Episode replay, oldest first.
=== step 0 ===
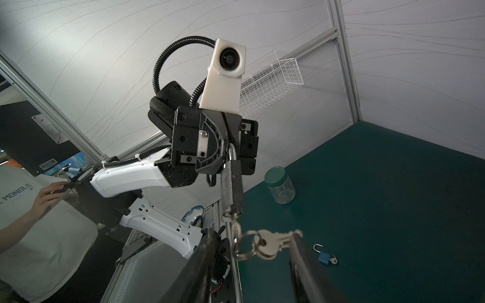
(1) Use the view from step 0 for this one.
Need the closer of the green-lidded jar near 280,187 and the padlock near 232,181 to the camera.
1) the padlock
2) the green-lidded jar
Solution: 1
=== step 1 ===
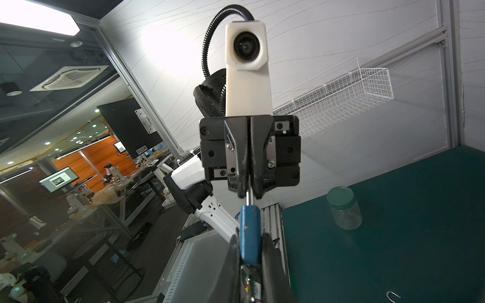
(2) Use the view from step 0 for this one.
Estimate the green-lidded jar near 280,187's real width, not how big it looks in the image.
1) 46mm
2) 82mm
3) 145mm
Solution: 2
